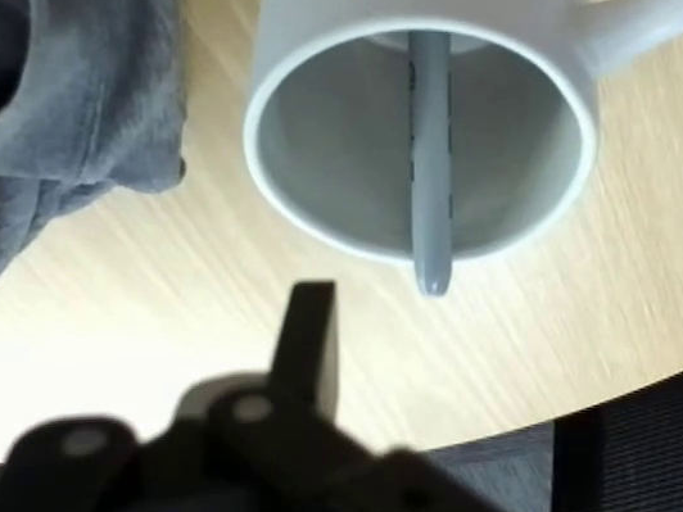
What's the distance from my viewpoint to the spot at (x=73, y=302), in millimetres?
475mm.
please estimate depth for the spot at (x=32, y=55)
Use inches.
Looks like 10.4in.
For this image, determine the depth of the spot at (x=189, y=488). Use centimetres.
I'd say 11.4cm.
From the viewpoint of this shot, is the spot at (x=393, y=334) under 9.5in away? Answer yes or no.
No.
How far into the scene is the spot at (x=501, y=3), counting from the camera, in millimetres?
212mm, roughly.
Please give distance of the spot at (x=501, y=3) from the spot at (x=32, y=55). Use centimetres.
Just about 13.1cm.
